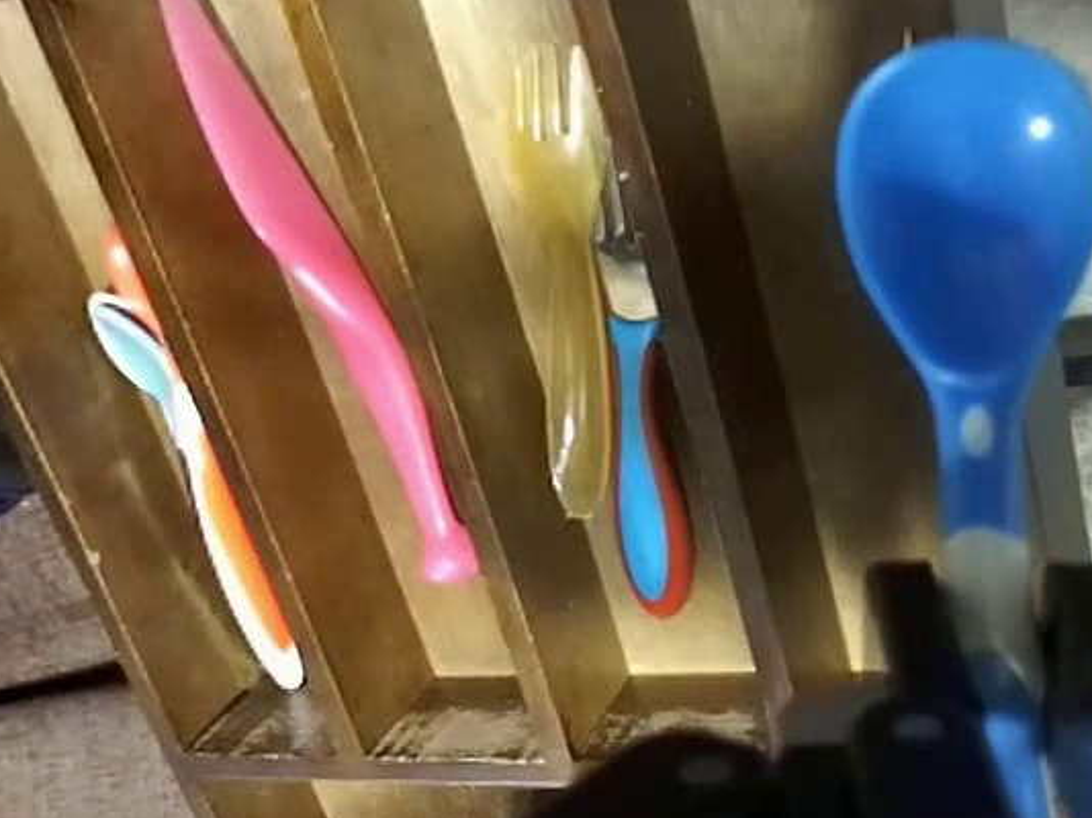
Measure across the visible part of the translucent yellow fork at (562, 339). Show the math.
Real size ~ 12.1 cm
Opposite edges: (556, 47), (566, 509)
Apparent size = sqrt((566 - 556)**2 + (509 - 47)**2) = 462 px
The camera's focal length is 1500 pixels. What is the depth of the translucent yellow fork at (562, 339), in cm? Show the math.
Depth = focal length * real size / apparent size = 1500 * 12.1 / 462 = 39.3 cm
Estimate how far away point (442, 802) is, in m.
0.491
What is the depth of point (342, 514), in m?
0.444
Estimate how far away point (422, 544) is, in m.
0.454
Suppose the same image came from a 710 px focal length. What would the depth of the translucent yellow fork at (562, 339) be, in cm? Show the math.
Depth = focal length * real size / apparent size = 710 * 12.1 / 462 = 18.6 cm
